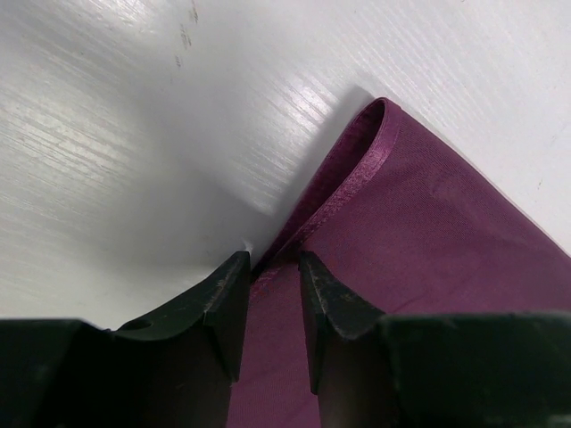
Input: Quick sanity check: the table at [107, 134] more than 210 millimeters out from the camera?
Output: No.
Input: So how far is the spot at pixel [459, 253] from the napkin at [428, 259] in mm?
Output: 19
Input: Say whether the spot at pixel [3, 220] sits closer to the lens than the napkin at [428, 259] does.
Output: Yes.
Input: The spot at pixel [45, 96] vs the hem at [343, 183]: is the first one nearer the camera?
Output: Yes.
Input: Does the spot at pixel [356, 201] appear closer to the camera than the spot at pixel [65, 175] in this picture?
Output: No.
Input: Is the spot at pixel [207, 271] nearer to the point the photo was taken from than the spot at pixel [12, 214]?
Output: No.
